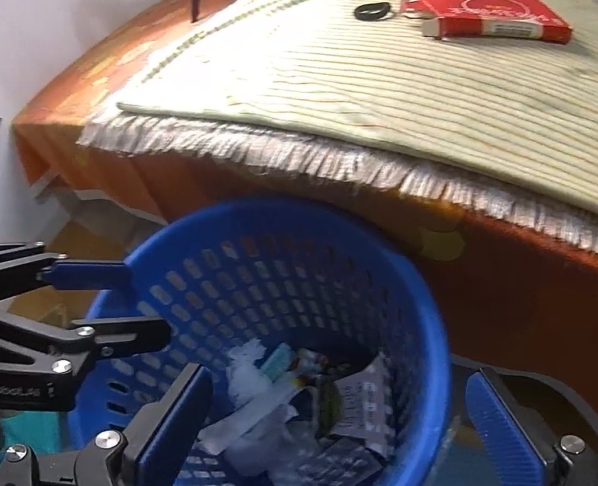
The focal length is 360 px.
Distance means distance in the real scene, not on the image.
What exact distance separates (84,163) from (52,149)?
130mm

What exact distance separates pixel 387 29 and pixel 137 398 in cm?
38.0

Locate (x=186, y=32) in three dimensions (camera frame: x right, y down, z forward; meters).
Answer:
(-0.165, -0.297, 0.428)

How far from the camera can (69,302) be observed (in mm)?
620

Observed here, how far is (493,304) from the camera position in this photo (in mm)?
194

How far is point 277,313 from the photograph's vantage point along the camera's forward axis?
1.221ft

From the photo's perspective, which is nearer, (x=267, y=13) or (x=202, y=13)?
(x=267, y=13)

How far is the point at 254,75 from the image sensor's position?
26.2 centimetres

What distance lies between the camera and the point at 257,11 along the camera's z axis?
0.362 m

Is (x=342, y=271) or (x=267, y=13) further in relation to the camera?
(x=267, y=13)

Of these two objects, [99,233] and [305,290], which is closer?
[305,290]

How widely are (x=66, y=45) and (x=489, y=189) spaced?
93.1 centimetres

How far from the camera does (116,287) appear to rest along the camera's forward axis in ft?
0.710

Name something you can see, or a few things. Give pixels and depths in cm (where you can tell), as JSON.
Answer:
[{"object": "fringed striped blanket", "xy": [450, 95], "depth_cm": 19.9}, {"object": "black ring", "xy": [371, 11]}, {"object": "blue perforated basket", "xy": [409, 305], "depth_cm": 19.3}, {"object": "printed packet", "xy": [363, 401], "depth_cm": 28.9}, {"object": "red box", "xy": [495, 17], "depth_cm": 22.3}]

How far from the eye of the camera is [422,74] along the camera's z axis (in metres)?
0.216

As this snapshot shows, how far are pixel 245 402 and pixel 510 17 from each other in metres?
0.471

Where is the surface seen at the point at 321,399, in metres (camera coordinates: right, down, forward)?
(0.023, 0.177, 0.378)

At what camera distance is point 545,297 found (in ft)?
0.522
